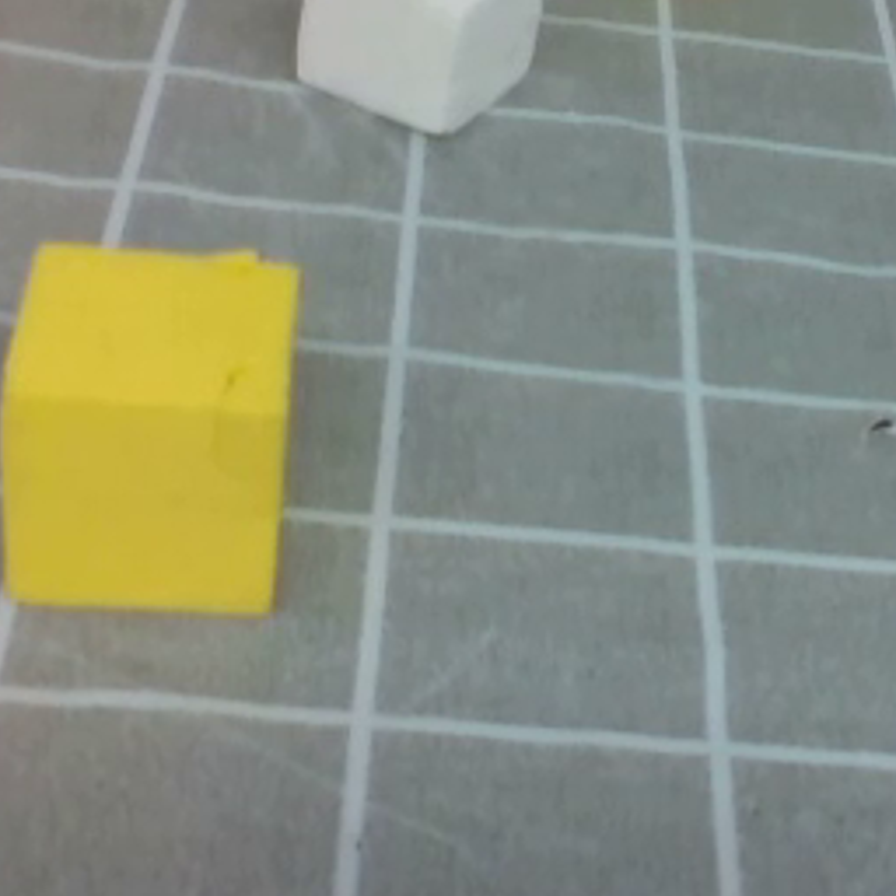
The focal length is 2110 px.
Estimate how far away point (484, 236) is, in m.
0.37
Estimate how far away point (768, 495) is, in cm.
33.3
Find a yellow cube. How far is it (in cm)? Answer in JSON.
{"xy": [152, 358], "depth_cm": 27.6}
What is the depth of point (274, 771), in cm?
27.4
